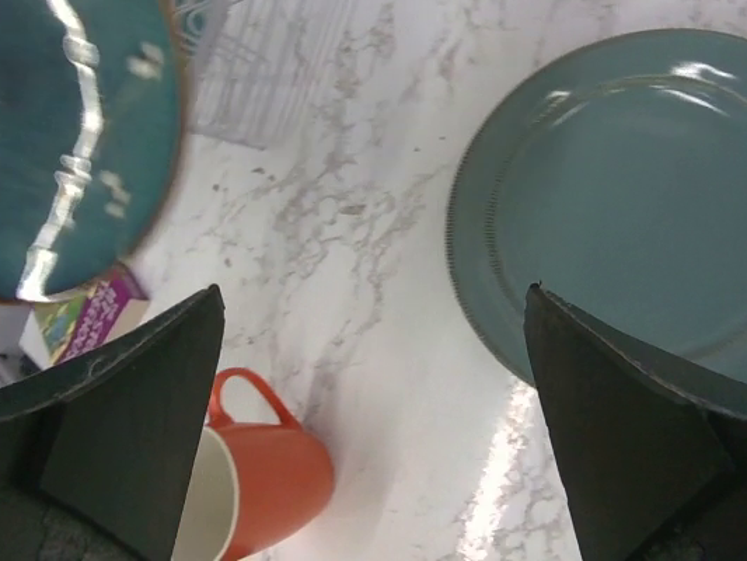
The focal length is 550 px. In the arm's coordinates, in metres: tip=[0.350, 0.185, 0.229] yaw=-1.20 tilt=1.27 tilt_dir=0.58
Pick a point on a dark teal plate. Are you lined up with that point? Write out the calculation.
Dark teal plate: pixel (649, 178)
Where the gripper would land if lowered vertically: (581, 363)
Gap right in the image ~ 0.054 m
Gap up in the image ~ 0.099 m
Image right, in the arm's axes = (cos(yaw), sin(yaw)) = (cos(-1.20), sin(-1.20)) = (0.362, -0.932)
Image up, in the arm's axes = (-sin(yaw), cos(yaw)) = (0.932, 0.362)
Move = gap right * image right + gap up * image up = 0.054 * (0.362, -0.932) + 0.099 * (0.932, 0.362) = (0.112, -0.014) m
Target = tip + move = (0.350, 0.185) + (0.112, -0.014) = (0.462, 0.171) m
Length of the move = sqrt(0.112**2 + (-0.014)**2) = 0.113 m
Lined up (within 0.02 m)? 0.113 >= 0.02, so no
